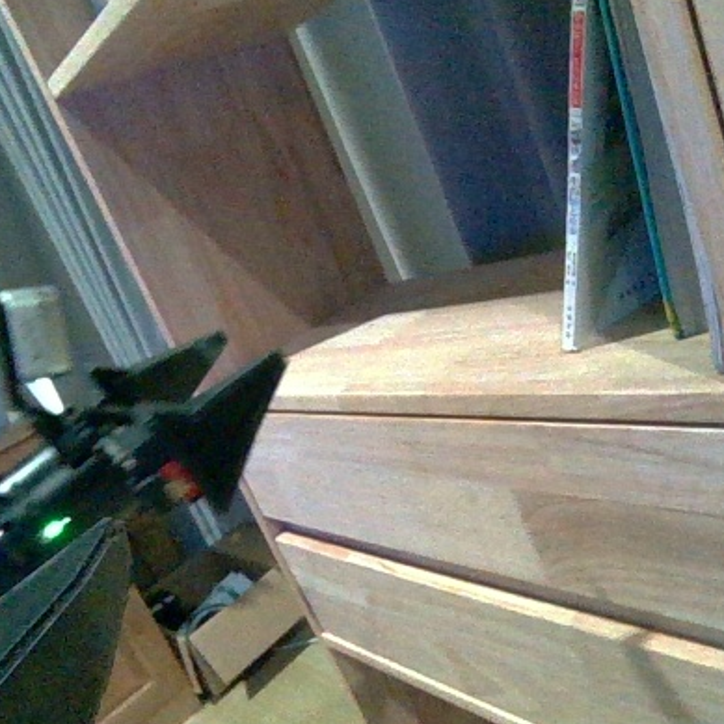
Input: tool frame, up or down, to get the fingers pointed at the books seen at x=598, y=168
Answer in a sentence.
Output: You'd move down.
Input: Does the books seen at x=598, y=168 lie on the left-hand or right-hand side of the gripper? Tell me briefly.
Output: Hmm, right.
